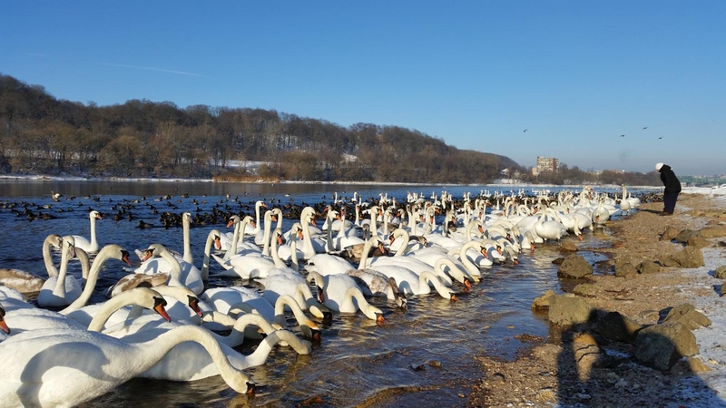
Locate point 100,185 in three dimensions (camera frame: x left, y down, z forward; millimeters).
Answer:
(28885, -2045, 59438)

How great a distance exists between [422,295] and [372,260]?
2235mm

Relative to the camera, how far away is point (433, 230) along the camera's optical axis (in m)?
21.7

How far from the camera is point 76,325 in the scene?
617 cm

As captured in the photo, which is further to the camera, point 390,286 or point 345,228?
point 345,228

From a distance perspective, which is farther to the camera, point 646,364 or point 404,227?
point 404,227

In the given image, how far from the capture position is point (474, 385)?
21.0ft

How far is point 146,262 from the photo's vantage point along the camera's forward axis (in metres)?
10.4

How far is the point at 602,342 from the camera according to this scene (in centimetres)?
752

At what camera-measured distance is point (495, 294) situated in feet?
37.7

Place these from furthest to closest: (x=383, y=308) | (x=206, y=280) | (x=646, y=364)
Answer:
(x=206, y=280)
(x=383, y=308)
(x=646, y=364)

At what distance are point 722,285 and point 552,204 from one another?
2512 cm

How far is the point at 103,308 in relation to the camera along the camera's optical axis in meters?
5.91

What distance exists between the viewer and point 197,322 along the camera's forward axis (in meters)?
7.68

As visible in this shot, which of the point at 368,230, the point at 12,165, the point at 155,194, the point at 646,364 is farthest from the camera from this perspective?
the point at 12,165

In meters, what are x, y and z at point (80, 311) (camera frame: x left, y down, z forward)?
(3.78, 1.44, 7.23)

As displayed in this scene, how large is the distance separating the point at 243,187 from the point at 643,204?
4755 cm

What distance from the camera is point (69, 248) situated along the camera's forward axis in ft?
33.0

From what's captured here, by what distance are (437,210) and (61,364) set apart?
30004 millimetres

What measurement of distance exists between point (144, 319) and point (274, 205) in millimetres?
28628

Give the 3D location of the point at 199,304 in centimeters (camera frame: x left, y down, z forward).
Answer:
(245, 150, 809)

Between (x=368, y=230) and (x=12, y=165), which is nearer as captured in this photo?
(x=368, y=230)

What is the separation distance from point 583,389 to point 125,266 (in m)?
11.1
